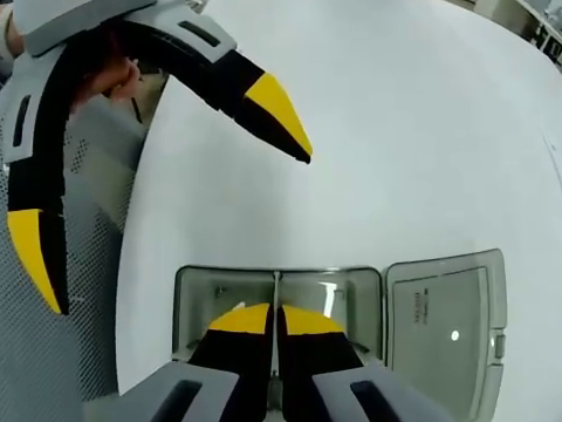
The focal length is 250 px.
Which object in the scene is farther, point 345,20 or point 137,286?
point 345,20

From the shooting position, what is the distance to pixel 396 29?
0.284 m

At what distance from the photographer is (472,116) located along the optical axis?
221 mm

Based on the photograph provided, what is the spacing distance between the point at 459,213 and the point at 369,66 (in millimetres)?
197

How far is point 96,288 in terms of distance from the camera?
0.189 m

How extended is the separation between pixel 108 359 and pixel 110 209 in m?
0.169

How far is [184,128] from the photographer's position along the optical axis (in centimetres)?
22.4

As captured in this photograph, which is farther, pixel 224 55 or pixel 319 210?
pixel 319 210

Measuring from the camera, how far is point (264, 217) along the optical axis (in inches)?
7.45

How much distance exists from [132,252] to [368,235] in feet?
0.633

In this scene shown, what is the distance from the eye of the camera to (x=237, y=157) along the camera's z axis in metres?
0.209

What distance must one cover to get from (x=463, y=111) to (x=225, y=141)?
278 mm

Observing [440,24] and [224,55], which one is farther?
[440,24]

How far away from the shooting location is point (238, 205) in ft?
0.634

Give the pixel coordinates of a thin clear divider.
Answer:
(275, 290)

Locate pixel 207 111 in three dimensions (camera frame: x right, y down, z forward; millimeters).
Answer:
(-74, -100, 229)

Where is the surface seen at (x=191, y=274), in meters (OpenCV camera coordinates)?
(-0.051, 0.037, 0.133)

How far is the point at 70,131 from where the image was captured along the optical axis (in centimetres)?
15.4
